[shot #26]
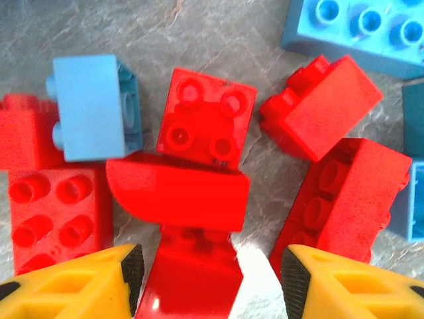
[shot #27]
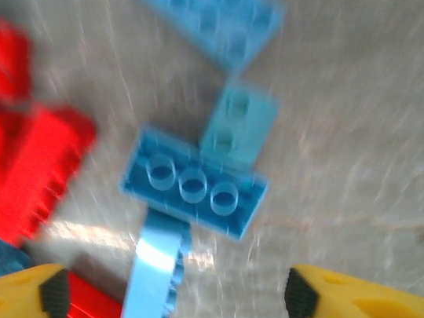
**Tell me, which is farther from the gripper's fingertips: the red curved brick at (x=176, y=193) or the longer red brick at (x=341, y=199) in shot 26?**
The longer red brick.

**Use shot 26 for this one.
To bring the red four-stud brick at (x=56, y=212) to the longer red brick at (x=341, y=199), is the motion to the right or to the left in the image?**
Right.

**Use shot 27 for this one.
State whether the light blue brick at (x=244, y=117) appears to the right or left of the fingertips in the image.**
Right.

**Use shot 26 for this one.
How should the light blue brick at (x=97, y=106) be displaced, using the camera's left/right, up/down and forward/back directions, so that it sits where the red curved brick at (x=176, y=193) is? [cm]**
2.4 centimetres right / 2.7 centimetres down / 0.6 centimetres forward.

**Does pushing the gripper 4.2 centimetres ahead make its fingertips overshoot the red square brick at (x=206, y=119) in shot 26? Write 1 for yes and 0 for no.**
1

